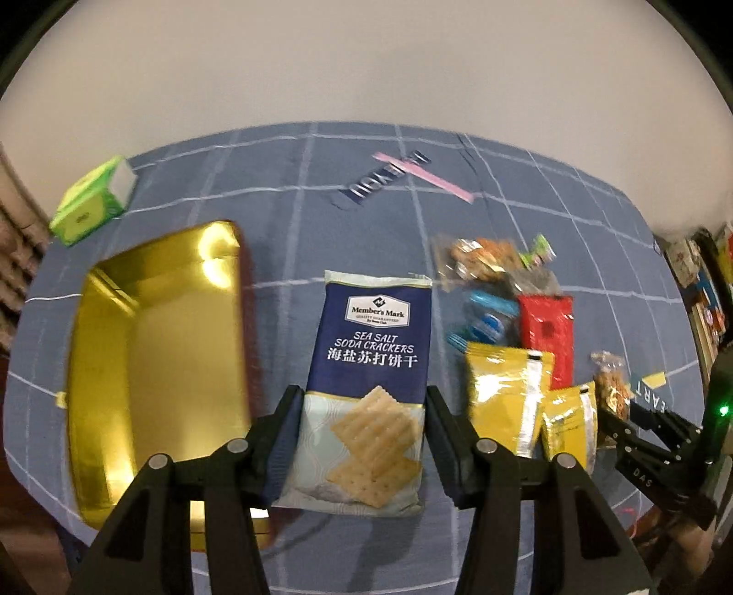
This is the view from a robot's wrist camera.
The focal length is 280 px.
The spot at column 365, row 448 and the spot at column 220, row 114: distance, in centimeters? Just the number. 49.2
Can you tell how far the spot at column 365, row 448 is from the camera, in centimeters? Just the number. 9.6
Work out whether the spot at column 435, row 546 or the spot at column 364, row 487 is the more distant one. spot at column 435, row 546
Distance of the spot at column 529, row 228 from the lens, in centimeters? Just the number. 28.6
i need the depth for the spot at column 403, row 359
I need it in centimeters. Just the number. 11.0
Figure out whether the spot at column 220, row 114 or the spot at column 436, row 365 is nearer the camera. spot at column 436, row 365
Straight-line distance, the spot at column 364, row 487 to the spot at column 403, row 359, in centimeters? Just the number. 5.3
